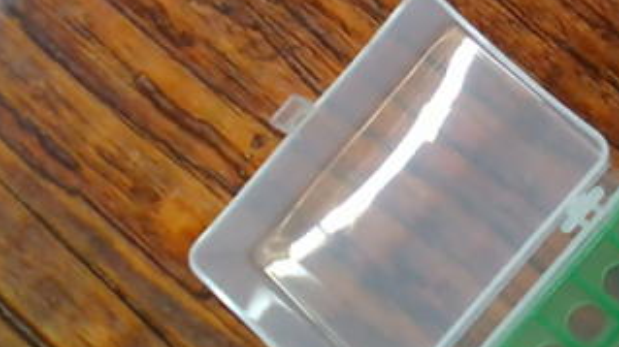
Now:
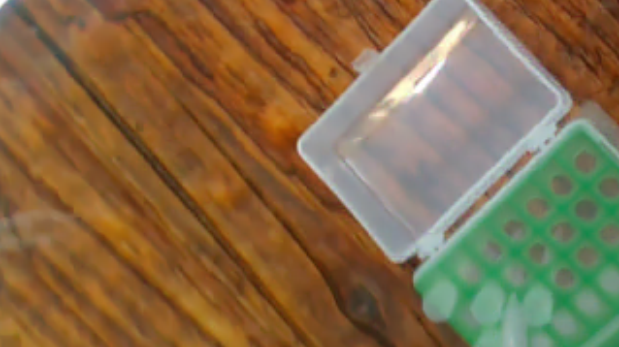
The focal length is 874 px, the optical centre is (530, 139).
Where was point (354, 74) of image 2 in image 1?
[280, 136]
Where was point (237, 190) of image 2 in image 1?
[126, 330]
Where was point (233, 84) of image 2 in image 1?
[108, 173]
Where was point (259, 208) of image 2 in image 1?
out of view
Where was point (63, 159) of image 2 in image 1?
out of view
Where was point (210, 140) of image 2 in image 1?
[79, 259]
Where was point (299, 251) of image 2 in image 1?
out of view
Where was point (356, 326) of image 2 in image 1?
out of view
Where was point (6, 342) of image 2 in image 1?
out of view
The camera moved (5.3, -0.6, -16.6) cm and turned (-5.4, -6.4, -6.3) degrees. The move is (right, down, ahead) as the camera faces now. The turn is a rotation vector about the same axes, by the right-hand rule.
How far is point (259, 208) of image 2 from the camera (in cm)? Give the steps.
In image 1: out of view, so can't triangulate
Depth by eye ≈ 59.4 cm
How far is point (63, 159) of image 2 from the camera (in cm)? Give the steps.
In image 1: out of view, so can't triangulate
Depth by eye ≈ 60.4 cm
